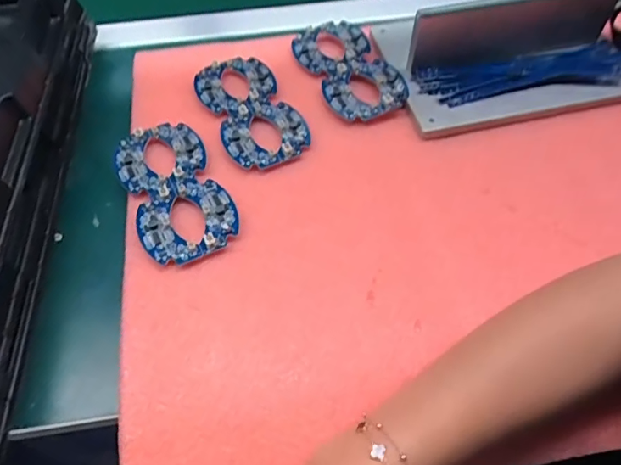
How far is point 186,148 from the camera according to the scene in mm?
367

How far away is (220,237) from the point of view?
322 mm

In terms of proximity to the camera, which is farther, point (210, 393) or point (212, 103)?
point (212, 103)

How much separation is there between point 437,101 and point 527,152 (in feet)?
0.260

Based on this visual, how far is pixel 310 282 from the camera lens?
309mm

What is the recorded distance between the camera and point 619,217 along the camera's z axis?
13.17 inches

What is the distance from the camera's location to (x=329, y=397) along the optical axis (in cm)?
27.4

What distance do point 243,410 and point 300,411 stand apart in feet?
0.105

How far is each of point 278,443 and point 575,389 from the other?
15.4cm

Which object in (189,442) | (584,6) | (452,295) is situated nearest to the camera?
(189,442)

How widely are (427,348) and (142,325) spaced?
172 millimetres

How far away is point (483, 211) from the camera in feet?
1.109

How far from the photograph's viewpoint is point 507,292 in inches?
11.83

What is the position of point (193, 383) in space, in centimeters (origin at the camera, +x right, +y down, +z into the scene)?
(-6.7, 8.6, 27.6)

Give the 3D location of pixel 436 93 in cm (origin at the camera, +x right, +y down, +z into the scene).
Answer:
(10.1, -11.1, 38.3)

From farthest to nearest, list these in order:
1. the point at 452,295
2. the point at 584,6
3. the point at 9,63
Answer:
the point at 584,6
the point at 9,63
the point at 452,295

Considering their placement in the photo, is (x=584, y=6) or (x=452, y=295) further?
(x=584, y=6)

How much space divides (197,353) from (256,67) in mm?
255

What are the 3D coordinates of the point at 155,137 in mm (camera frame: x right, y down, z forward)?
(-121, -74, 376)

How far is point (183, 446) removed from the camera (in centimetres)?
26.4

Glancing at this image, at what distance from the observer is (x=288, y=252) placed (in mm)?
323

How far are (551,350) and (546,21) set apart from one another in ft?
0.946

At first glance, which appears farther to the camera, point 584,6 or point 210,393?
point 584,6
